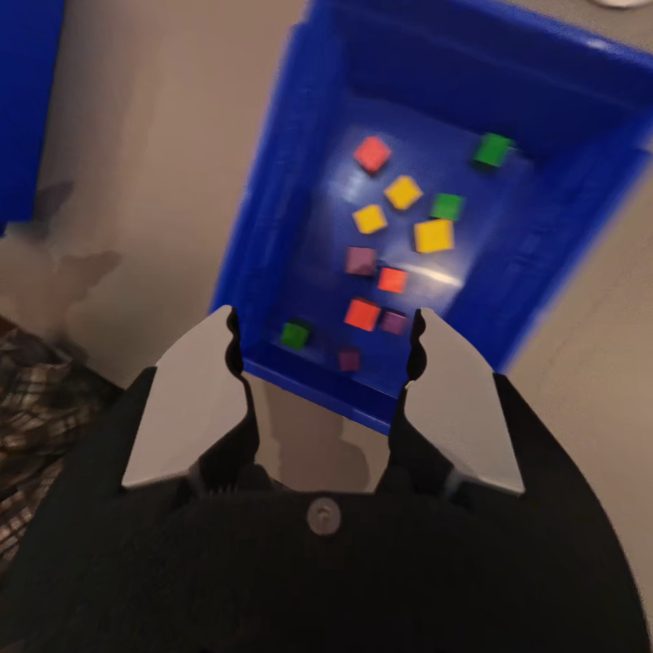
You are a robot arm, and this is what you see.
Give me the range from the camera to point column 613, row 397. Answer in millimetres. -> approximately 272 mm
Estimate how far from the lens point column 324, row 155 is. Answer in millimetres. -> approximately 260 mm
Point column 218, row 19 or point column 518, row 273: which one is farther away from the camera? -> point column 218, row 19
